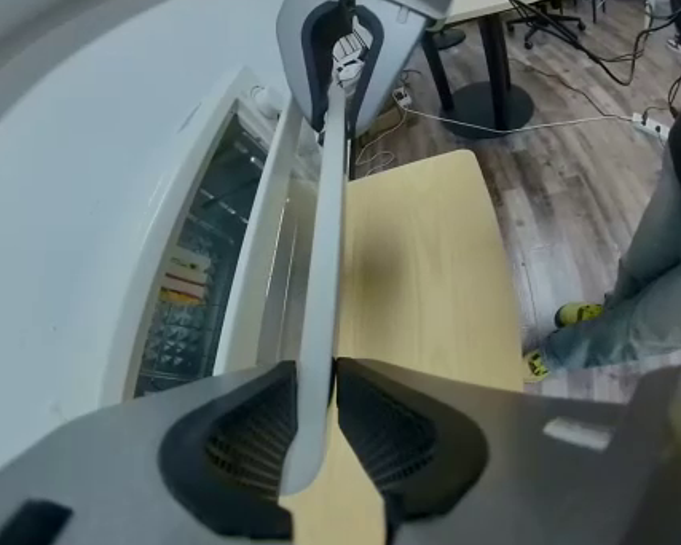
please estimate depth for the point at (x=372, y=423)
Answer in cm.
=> Estimated at 8.8 centimetres.
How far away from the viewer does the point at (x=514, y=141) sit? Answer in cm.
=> Close to 102.9 centimetres.
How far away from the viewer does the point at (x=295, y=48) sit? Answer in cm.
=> 12.5 centimetres from the camera.
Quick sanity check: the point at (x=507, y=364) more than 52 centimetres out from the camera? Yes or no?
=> No.
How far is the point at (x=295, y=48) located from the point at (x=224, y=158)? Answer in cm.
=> I'd say 19.6 centimetres.
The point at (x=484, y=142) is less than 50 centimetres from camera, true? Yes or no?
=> No.
